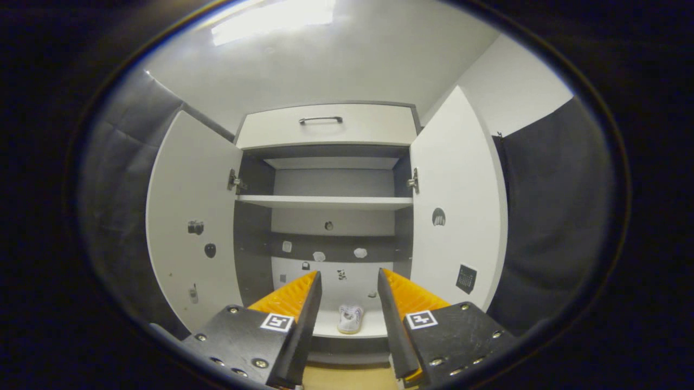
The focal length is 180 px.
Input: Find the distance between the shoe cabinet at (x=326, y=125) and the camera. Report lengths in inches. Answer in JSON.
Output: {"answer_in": 16.3}
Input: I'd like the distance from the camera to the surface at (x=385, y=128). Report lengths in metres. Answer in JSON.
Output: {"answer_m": 0.409}
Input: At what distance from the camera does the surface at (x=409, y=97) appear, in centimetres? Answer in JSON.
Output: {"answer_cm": 157.5}
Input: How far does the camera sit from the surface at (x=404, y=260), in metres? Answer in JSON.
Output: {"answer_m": 0.461}
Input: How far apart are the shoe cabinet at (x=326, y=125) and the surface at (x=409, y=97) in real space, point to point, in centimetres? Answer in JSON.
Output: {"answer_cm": 176.6}
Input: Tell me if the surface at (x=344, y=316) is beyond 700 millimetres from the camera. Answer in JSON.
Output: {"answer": false}
